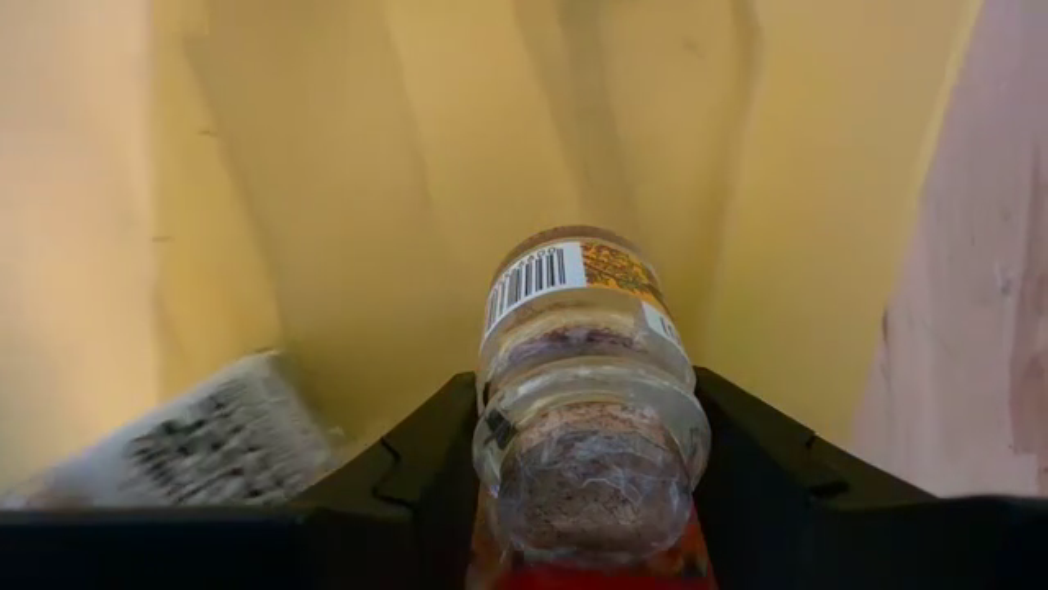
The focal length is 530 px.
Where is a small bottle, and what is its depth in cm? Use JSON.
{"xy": [587, 394], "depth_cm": 7.7}
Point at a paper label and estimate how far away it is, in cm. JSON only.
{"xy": [197, 443], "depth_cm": 11.3}
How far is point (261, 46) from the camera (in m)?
0.147
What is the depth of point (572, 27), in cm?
14.1
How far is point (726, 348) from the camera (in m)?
0.158
